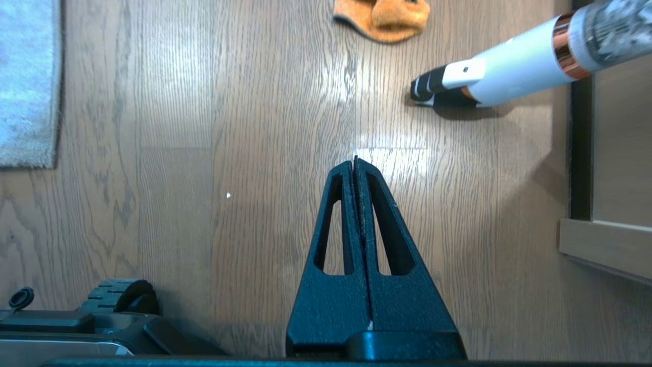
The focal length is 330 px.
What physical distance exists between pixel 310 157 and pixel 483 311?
408mm

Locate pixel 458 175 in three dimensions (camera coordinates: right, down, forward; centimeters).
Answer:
(23.5, -1.3, 57.9)

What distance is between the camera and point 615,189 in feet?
1.601

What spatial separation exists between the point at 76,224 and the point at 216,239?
0.845 ft

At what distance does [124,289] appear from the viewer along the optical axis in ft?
1.605

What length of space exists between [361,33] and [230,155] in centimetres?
32.3

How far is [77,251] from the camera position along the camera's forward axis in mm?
586

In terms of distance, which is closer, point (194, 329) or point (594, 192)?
point (594, 192)

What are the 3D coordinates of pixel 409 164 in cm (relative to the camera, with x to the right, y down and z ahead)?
(14.8, -3.1, 58.1)

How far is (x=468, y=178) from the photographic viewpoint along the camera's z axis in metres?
0.577

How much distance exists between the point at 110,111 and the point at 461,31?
2.150ft

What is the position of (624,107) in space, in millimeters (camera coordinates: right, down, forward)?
(439, -109, 474)

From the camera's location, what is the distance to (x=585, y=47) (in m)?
0.342

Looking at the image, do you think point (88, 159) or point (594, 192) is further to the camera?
point (88, 159)

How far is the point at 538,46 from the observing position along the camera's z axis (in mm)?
375

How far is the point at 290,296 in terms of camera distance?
0.581m

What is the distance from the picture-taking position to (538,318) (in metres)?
0.567

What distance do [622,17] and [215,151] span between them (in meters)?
0.566

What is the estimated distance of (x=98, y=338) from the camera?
1.111ft

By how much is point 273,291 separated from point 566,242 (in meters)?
0.521
